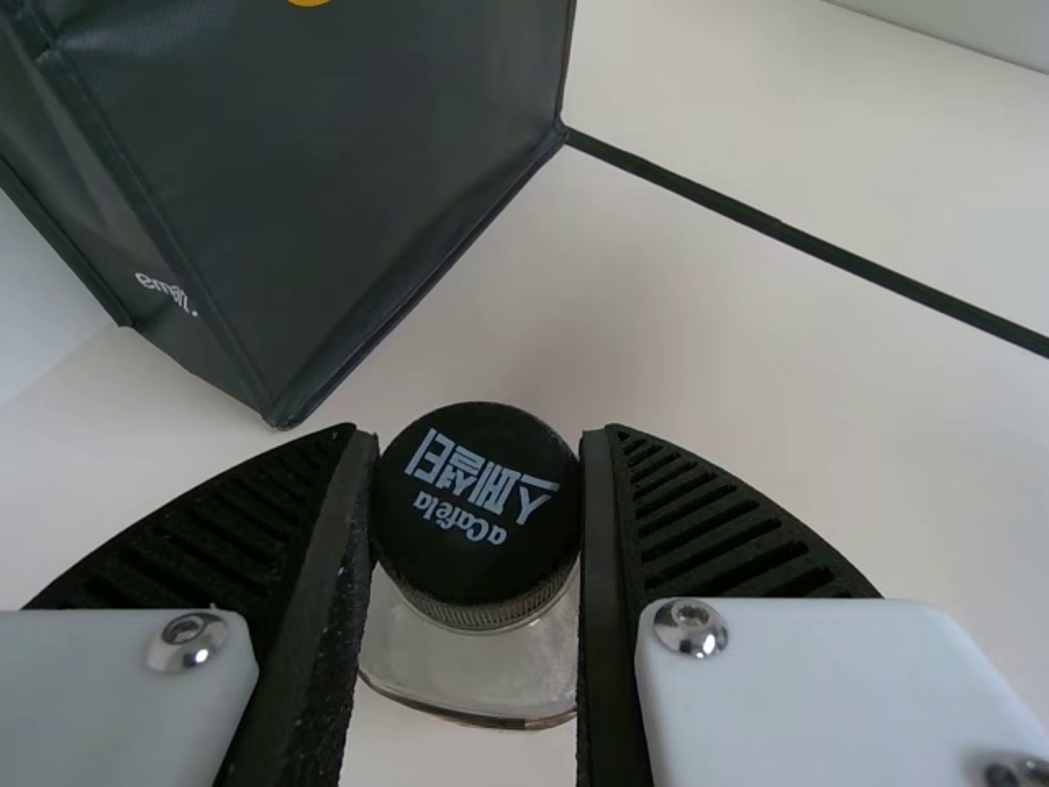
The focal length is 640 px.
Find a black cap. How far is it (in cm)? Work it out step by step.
Pixel: (476, 504)
Edge pixels: (476, 404), (476, 627)
Apparent size = 627 - 404 = 223 px
Actual size ≈ 4.1 cm
Depth = focal length × actual size / apparent size = 640 × 4.1 / 223 = 11.8 cm
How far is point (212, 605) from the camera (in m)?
0.080
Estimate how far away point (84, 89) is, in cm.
17.8
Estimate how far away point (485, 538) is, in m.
0.111
